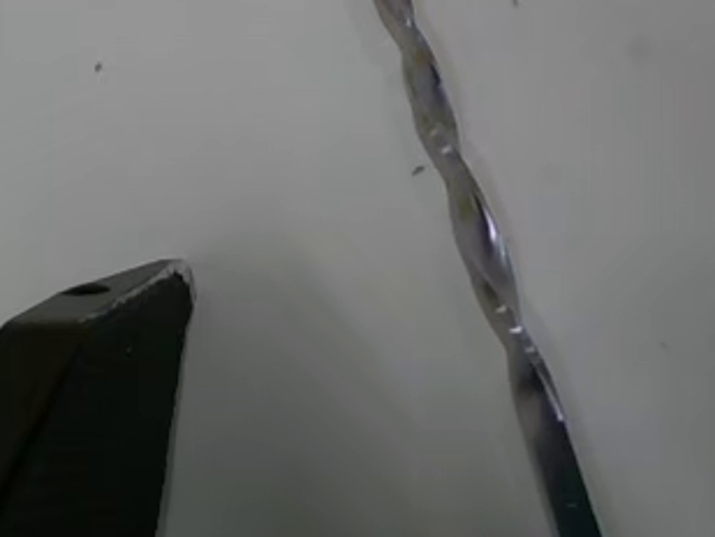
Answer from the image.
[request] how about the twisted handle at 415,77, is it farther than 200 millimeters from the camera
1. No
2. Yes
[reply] 1.
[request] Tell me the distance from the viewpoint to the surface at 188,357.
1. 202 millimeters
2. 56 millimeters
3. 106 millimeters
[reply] 3.
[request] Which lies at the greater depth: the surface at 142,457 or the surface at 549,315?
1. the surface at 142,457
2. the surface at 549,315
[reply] 2.
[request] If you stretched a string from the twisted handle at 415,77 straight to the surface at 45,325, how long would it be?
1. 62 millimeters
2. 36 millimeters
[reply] 1.
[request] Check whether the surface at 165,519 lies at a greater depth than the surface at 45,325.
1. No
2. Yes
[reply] 2.
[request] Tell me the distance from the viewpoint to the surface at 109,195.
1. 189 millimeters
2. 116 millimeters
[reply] 2.
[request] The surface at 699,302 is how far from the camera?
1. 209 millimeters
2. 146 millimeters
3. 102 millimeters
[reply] 3.
